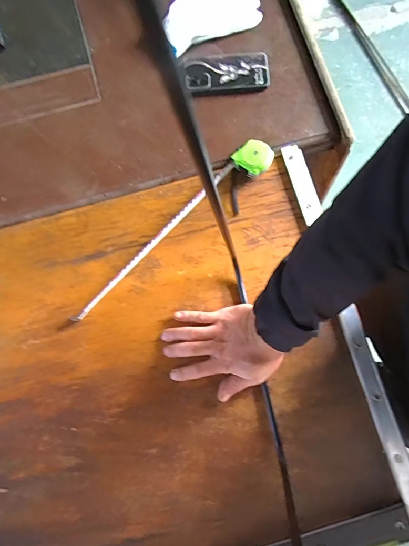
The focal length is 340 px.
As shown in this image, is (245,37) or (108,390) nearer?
(108,390)

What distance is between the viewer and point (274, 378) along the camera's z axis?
551 millimetres

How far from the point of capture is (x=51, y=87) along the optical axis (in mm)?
643

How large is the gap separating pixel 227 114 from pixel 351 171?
0.924m

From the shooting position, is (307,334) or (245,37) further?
(245,37)

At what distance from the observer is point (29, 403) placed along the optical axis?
54.6cm

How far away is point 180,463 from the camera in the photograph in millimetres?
530

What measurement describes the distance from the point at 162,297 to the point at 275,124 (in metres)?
0.378

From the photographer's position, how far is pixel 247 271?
57.7cm

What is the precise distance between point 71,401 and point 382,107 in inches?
65.19

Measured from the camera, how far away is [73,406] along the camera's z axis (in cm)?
54.6

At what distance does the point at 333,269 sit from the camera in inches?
13.65

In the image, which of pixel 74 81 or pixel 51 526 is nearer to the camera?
pixel 51 526

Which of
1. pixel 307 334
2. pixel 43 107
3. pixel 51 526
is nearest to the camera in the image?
pixel 307 334

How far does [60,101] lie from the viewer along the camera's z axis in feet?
2.119

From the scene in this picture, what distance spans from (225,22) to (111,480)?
2.767ft

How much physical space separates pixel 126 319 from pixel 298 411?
0.317m

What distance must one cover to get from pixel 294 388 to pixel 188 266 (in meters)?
0.264

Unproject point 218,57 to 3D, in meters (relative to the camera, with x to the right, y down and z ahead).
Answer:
(0.026, -0.405, 0.639)

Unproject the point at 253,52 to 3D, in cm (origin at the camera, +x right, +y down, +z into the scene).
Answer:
(9.4, -42.0, 64.9)

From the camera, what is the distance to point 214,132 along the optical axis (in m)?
0.621

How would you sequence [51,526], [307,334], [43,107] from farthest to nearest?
1. [43,107]
2. [51,526]
3. [307,334]

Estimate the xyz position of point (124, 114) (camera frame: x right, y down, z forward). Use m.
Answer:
(-0.150, -0.295, 0.634)
